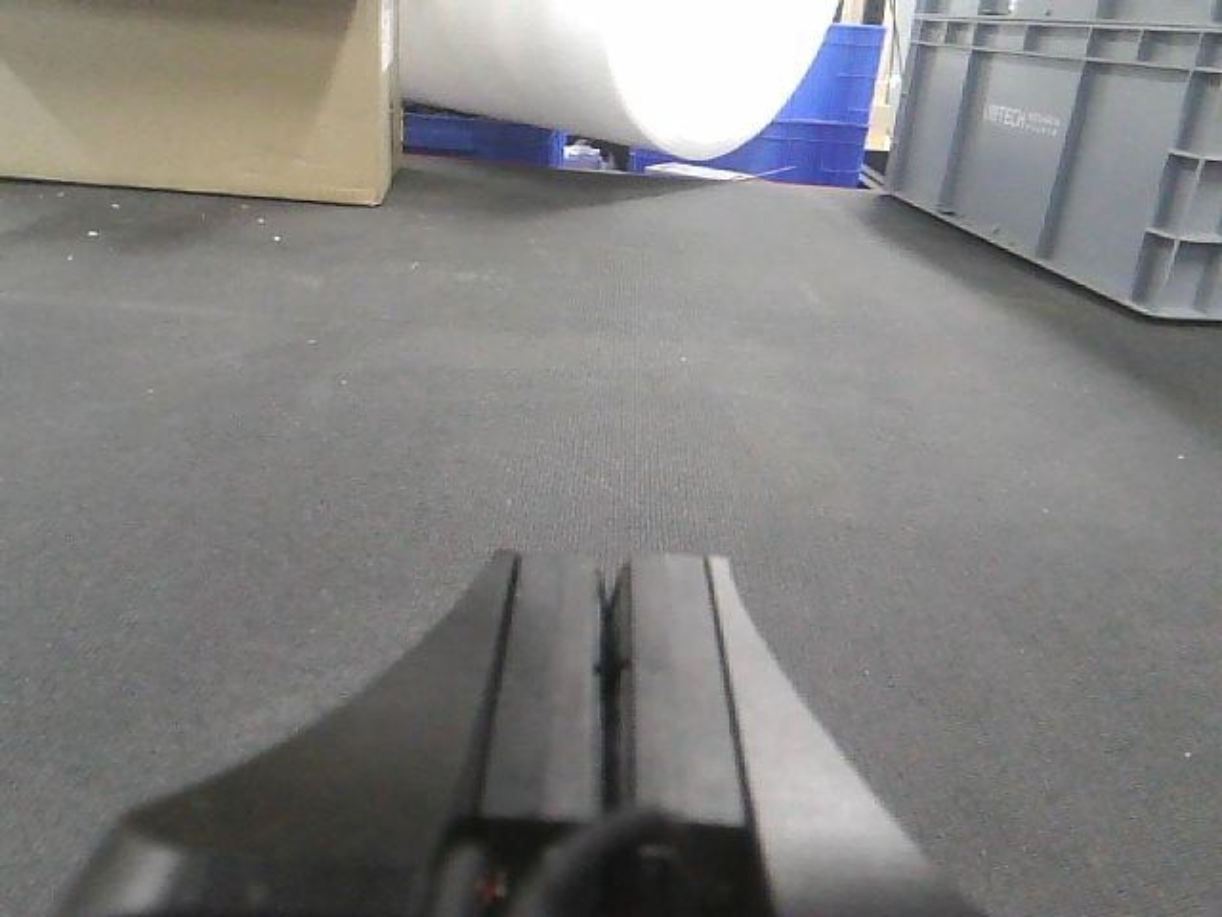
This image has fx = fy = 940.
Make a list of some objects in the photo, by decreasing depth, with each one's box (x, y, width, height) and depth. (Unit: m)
1. blue plastic crate: [630, 120, 239, 67], 1.529 m
2. blue plastic crate: [777, 23, 111, 103], 1.501 m
3. blue plastic crate: [405, 113, 162, 53], 1.278 m
4. white cylindrical roll: [399, 0, 437, 159], 1.085 m
5. cardboard box: [0, 0, 401, 204], 0.927 m
6. gray plastic crate: [888, 0, 334, 321], 0.861 m

